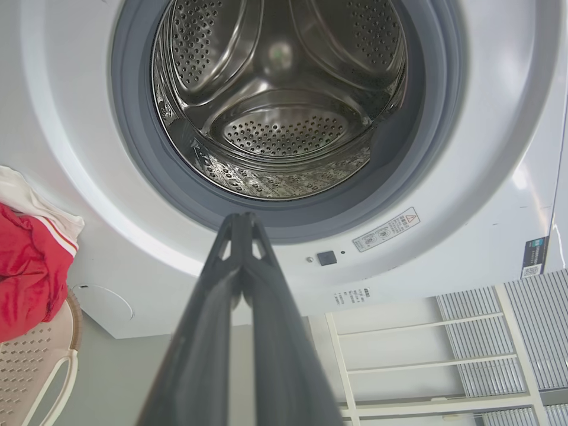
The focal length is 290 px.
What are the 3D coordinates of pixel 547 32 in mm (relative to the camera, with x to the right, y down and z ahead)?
(212, -146, 244)

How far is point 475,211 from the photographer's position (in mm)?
341

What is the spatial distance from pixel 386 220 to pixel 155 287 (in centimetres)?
35.0

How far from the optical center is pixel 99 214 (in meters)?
0.354

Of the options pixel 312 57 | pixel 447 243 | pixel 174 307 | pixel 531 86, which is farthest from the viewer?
pixel 312 57

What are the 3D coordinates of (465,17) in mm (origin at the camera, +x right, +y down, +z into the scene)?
(150, -162, 248)

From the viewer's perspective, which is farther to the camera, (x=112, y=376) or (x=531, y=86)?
(x=112, y=376)

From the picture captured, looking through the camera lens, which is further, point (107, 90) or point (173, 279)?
point (173, 279)

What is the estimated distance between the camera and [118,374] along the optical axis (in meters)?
0.571

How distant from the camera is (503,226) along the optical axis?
1.154 ft

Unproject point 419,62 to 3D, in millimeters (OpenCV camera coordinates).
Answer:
(120, -135, 271)

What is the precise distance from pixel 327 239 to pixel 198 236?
6.94 inches

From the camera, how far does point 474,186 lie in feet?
1.099

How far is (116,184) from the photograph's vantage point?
0.350 metres

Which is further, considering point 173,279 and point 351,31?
point 351,31

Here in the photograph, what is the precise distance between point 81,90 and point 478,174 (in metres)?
0.433

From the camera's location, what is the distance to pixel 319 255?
0.412 metres

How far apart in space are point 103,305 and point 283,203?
14.50 inches

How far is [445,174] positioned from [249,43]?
1.558 feet

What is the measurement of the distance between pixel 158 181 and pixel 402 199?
292mm

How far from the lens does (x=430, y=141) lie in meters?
0.309

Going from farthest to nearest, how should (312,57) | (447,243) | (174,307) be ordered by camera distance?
1. (312,57)
2. (174,307)
3. (447,243)

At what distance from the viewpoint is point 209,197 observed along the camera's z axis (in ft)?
1.302
